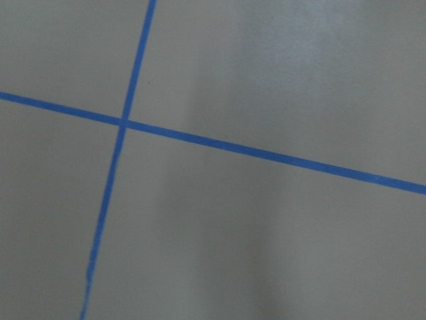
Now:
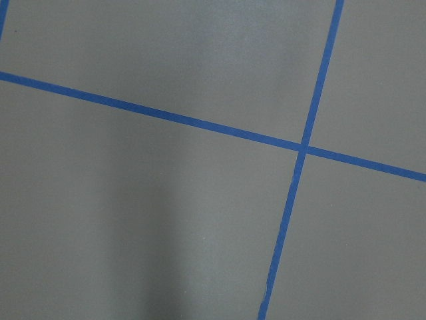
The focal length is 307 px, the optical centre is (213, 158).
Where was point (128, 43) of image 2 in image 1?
[259, 89]
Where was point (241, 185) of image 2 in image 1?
[387, 240]
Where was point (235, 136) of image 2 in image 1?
[378, 184]
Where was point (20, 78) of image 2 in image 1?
[152, 127]
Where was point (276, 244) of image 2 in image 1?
out of view
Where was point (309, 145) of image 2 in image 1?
out of view
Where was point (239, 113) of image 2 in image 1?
[383, 158]
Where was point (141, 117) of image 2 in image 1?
[272, 163]
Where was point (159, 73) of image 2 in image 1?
[291, 118]
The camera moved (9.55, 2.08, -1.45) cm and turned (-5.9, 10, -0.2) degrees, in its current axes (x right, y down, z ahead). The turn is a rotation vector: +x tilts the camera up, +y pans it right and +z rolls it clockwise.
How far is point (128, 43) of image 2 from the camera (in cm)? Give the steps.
Match in image 1: (259, 89)
Lens distortion: small
Corrected for the turn = (259, 89) rotated by (5.9, -10, 0.2) degrees = (206, 56)
Disparity in x = 206 − 128 = 78 px
Pixels from centre = 206 − 213 = -7 px
Depth = (focal length × move right − pixels from centre × move ahead) ÷ disparity = (307 × 9.55 − (-7) × (-1.45)) ÷ 78 = (2931.85 − 10.15) ÷ 78 = 2921.7 ÷ 78 = 37.5 cm
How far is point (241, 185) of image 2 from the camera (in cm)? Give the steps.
Match in image 1: (387, 240)
Lens distortion: small
Corrected for the turn = (387, 240) rotated by (5.9, -10, 0.2) degrees = (319, 202)
Disparity in x = 319 − 241 = 78 px
Pixels from centre = 319 − 213 = 106 px
Depth = (focal length × move right − pixels from centre × move ahead) ÷ disparity = (307 × 9.55 − 106 × (-1.45)) ÷ 78 = (2931.85 − (-153.7)) ÷ 78 = 3085.55 ÷ 78 = 39.6 cm
